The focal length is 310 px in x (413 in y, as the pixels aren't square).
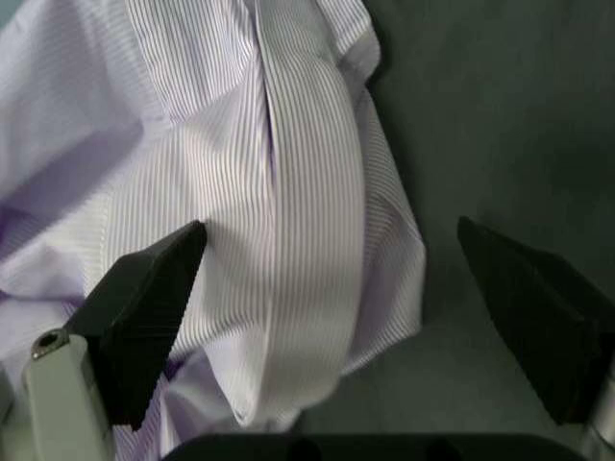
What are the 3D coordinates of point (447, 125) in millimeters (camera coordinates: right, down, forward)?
(75, -42, 163)

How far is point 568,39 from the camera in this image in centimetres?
14.1

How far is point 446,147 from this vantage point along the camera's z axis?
0.537 ft

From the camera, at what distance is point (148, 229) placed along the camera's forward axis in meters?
0.136

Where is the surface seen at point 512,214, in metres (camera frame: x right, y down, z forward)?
(0.100, -0.006, 0.149)

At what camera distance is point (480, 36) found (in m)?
0.156

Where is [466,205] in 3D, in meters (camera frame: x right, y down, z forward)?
(0.083, -0.010, 0.159)

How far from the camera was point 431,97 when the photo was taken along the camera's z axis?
6.53 inches

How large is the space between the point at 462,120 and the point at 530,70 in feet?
0.108

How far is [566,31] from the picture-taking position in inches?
5.57

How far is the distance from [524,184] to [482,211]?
20 mm

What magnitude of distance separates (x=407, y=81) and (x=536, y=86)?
0.195 ft

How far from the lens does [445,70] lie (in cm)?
16.3

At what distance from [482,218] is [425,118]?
4.9 cm

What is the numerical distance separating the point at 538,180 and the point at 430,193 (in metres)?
0.048

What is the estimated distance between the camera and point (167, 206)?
135 millimetres

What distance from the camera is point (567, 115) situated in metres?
0.140
